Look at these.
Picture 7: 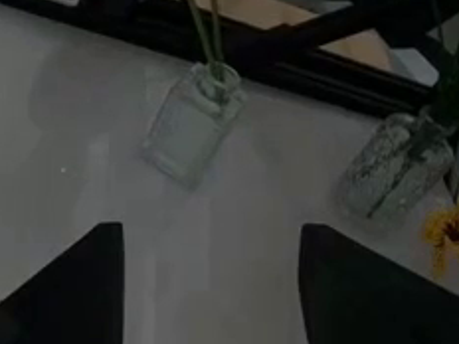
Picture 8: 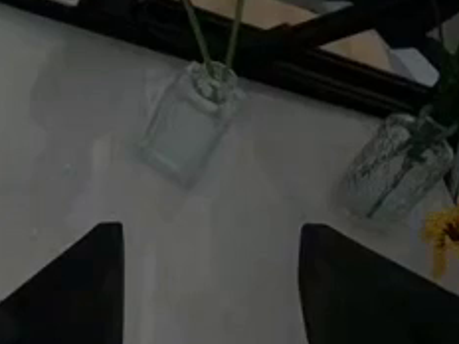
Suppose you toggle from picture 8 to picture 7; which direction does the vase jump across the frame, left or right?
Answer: Right.
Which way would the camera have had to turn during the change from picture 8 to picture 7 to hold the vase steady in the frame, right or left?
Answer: Right.
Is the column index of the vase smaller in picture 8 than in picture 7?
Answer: Yes.
